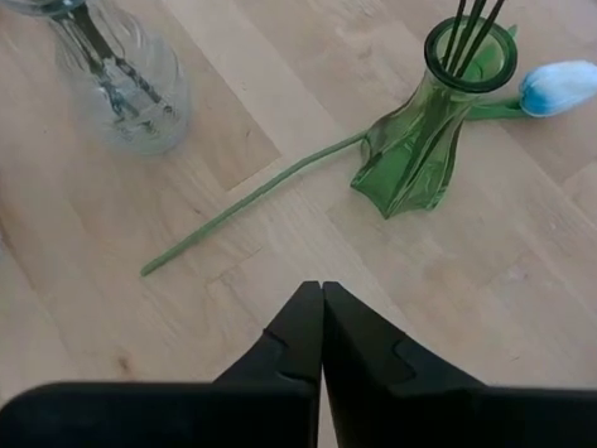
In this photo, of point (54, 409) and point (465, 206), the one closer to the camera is point (54, 409).
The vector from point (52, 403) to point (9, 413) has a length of 0.4 cm.
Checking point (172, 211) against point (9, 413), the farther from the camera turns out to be point (172, 211).
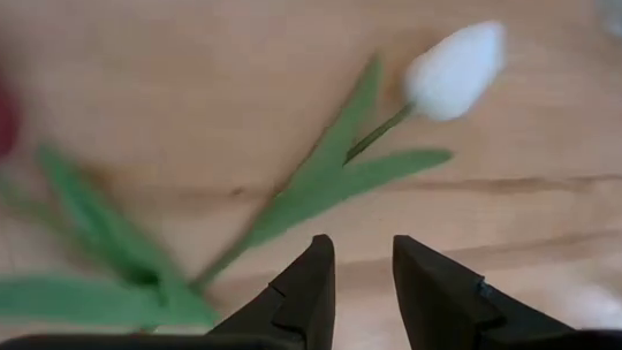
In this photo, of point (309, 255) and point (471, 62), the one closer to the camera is point (309, 255).
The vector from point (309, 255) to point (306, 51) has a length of 10.2 cm.
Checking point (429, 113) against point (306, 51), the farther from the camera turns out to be point (429, 113).
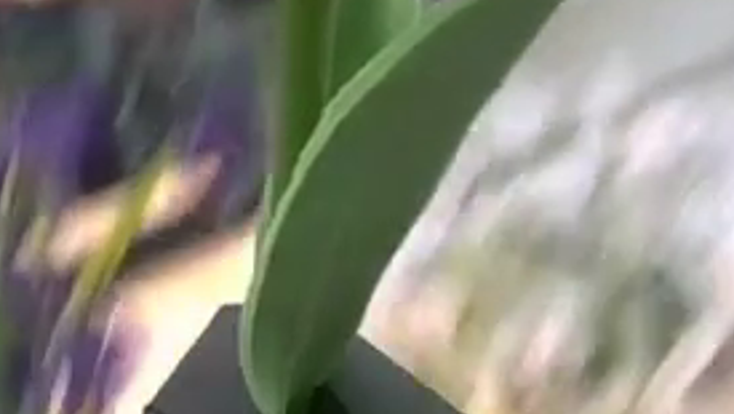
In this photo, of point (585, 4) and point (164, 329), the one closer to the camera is point (164, 329).
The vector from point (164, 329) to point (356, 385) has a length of 70.3 cm.
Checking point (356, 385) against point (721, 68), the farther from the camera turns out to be point (721, 68).
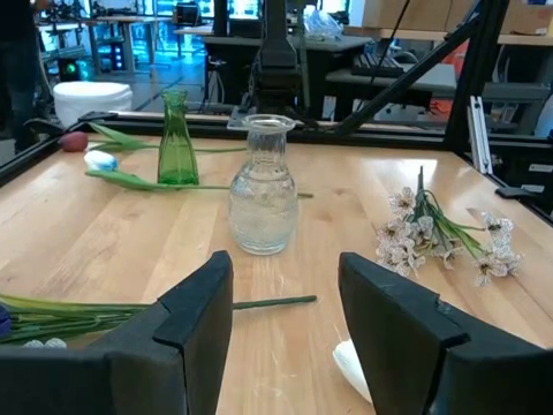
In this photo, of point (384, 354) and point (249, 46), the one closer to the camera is point (384, 354).
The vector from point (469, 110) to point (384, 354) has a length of 75.0 cm.
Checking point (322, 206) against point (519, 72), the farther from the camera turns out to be point (519, 72).
